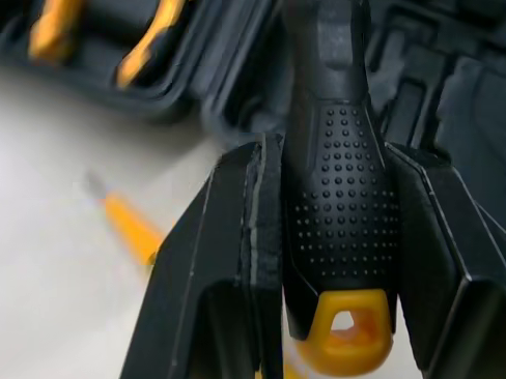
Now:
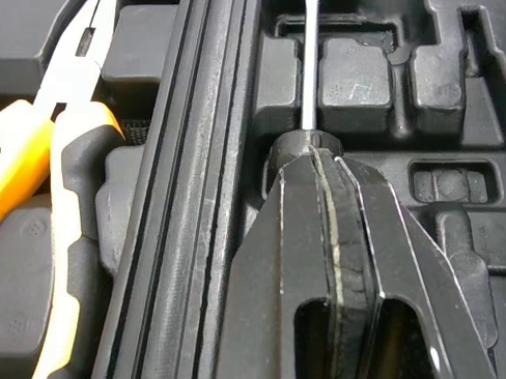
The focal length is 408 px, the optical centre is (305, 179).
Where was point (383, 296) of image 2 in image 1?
on the gripper
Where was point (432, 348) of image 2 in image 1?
on the gripper
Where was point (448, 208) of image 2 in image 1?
[401, 32]
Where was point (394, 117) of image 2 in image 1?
out of view
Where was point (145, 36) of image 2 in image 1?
out of view
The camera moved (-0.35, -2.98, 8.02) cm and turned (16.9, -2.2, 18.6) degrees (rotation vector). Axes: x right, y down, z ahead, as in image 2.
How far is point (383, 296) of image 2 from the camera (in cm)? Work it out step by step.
In image 1: it moves with the camera, so can't triangulate
Depth by eye: about 5.6 cm
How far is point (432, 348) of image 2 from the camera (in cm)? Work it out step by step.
In image 1: it moves with the camera, so can't triangulate
Depth by eye: about 5.3 cm
